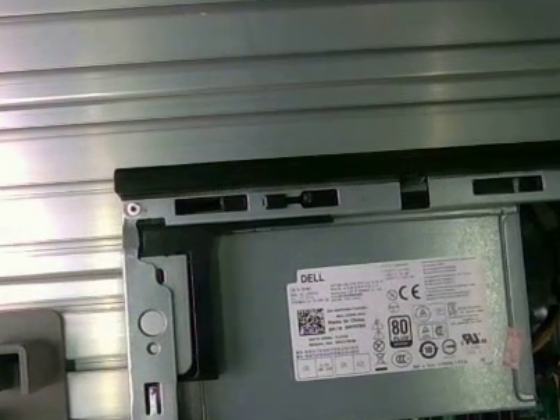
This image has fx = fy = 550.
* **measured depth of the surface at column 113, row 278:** 358 mm
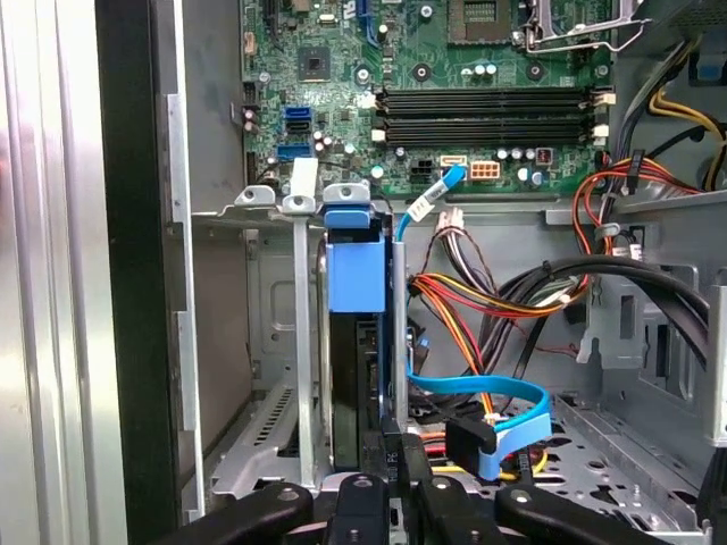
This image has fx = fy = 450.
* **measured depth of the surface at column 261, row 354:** 332 mm
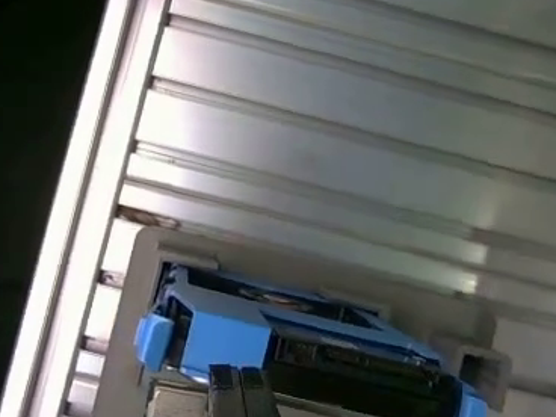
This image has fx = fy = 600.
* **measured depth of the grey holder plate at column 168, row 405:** 332 mm
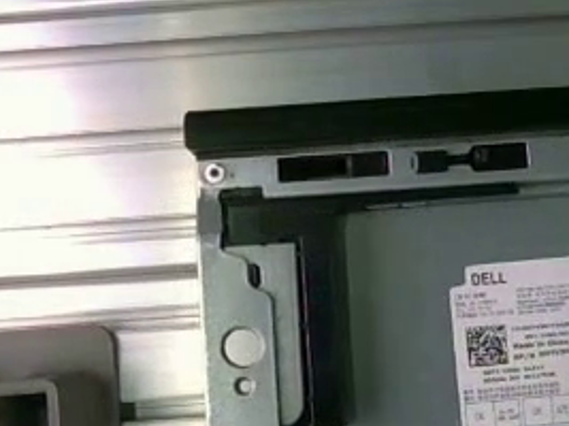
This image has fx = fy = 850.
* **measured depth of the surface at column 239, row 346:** 201 mm
